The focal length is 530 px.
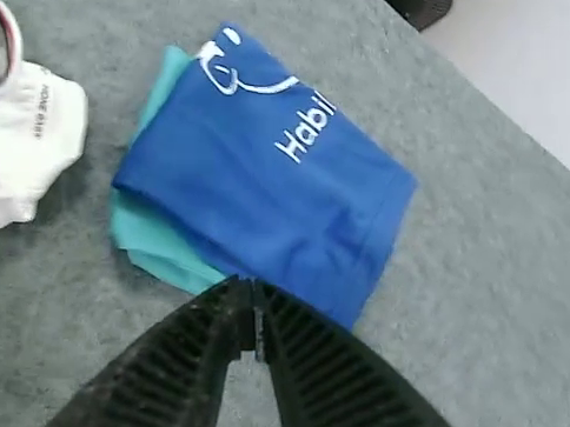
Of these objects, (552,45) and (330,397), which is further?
(552,45)

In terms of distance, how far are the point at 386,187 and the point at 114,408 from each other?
31.3 centimetres

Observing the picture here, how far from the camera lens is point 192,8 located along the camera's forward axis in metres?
0.373

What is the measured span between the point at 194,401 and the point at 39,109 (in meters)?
0.236

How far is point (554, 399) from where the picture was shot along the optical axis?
0.475 m

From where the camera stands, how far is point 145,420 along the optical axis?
8.7cm

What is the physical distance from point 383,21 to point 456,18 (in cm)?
59.8

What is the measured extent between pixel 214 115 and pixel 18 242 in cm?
13.1

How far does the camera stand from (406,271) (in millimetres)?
422

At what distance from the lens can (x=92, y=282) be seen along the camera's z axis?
29.6 centimetres

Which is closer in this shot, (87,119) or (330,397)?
(330,397)

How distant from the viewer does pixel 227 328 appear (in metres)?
0.118

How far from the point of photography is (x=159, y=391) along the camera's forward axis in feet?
0.308

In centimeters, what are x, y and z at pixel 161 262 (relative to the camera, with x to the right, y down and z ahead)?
(-6.8, 2.8, 29.7)

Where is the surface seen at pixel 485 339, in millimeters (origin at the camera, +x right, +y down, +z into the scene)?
(169, 106, 448)

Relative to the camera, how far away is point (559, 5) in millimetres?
799

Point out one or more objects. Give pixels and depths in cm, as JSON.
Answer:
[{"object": "blue shirt", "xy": [262, 193], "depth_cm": 32.7}]

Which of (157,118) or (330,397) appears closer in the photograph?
(330,397)
